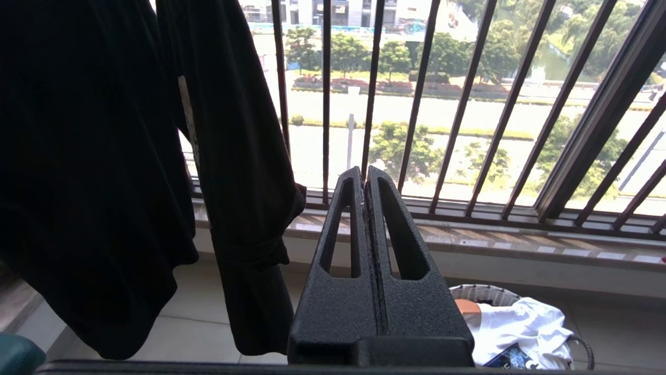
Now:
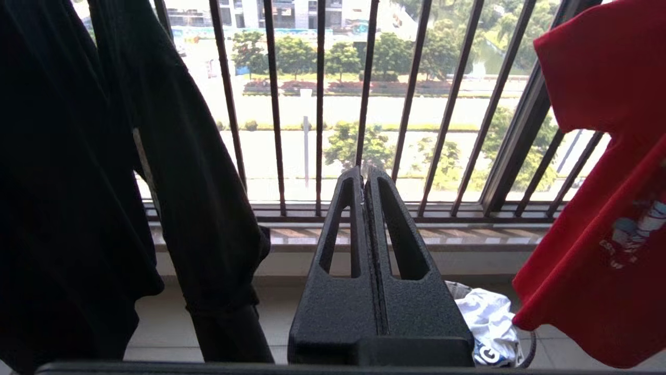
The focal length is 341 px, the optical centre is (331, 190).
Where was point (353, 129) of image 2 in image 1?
[398, 129]
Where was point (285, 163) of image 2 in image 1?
[327, 161]
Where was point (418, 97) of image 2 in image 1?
[470, 101]
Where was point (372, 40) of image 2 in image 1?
[430, 40]
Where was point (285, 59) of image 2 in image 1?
[335, 56]
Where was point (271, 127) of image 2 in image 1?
[319, 122]
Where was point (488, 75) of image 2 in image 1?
[548, 81]
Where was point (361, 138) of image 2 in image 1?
[410, 139]
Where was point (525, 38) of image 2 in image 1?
[597, 42]
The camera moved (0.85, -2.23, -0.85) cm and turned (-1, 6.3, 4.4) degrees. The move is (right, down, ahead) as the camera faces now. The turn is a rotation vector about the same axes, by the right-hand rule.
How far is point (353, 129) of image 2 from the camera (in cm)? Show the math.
Match in image 1: (398, 129)
Lens distortion: small
Corrected for the turn = (398, 129) rotated by (1, -6.3, -4.4) degrees = (355, 120)
Shift in y = 120 - 129 = -9 px, too small to triangulate
Depth ~ 110.0 cm
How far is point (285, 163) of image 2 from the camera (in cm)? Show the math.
Match in image 1: (327, 161)
Lens distortion: small
Corrected for the turn = (327, 161) rotated by (1, -6.3, -4.4) degrees = (287, 157)
Shift in y = 157 - 163 = -6 px, too small to triangulate
Depth ~ 120.0 cm
